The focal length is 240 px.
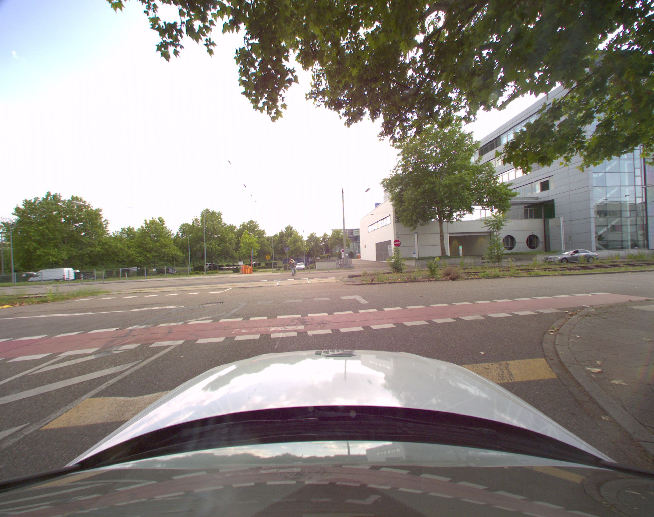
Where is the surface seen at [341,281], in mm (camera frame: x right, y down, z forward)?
(608, 1519, 15588)

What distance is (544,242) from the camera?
39.7 metres

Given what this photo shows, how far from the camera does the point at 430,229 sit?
3773 cm

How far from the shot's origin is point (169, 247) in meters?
59.3

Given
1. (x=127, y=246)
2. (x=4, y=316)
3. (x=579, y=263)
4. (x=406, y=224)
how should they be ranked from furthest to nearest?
(x=127, y=246) > (x=406, y=224) > (x=579, y=263) > (x=4, y=316)

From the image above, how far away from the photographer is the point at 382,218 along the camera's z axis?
4175 cm

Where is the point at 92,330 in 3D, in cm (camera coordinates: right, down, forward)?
(-581, 176, 596)

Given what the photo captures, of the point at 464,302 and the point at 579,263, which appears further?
the point at 579,263

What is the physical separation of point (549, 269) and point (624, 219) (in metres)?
30.8

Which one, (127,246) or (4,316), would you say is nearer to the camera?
(4,316)

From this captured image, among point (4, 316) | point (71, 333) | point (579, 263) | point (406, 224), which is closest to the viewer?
point (71, 333)

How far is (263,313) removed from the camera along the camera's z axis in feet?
23.0

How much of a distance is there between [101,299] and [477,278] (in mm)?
19370

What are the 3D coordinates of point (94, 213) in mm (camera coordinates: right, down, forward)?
(-45322, -8116, 46762)

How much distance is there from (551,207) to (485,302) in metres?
46.3

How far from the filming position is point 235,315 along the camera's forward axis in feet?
22.3

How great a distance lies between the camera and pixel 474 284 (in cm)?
1127

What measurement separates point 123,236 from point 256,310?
7685 centimetres

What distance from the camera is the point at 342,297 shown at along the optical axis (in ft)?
29.5

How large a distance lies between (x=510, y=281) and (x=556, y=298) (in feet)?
16.4

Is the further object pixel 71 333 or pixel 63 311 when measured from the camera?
pixel 63 311

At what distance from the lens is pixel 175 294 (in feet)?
41.2

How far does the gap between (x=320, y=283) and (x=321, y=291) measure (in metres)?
4.01
